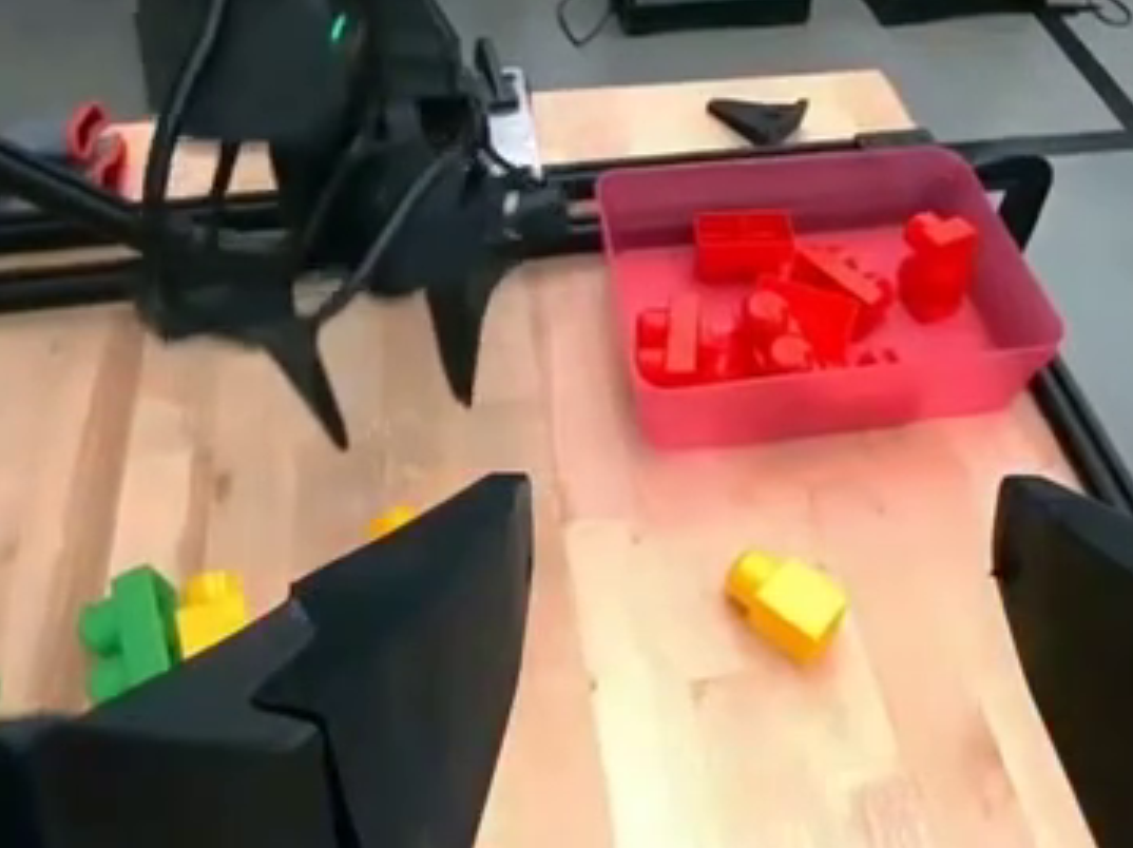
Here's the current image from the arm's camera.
(1) If the robot shifts sideways to the camera's left, does it go toward or away from the red block seen at (x=742, y=235)?
a: away from
b: toward
Solution: a
(2) Suppose the image is rotated so its left edge becomes the top edge. Would the green block seen at (x=128, y=618) be below or above the red block seen at (x=742, y=235)?
a: below
b: above
Solution: b
(3) Would the left-right distance between the green block seen at (x=128, y=618) and the yellow block seen at (x=789, y=599) start shrinking if the green block seen at (x=128, y=618) rolled toward the left of the picture?
a: yes
b: no
Solution: b
